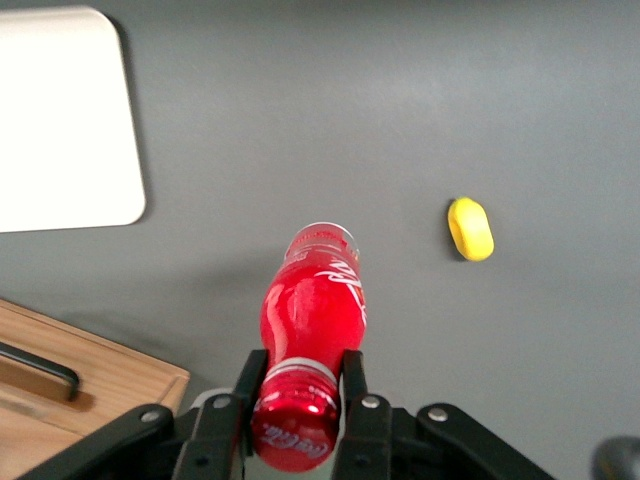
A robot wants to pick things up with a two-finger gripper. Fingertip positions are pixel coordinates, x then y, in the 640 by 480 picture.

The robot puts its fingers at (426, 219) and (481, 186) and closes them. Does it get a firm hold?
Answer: No

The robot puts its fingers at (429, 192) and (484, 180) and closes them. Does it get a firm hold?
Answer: No

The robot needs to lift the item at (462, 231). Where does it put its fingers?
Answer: [[440, 236], [493, 220]]

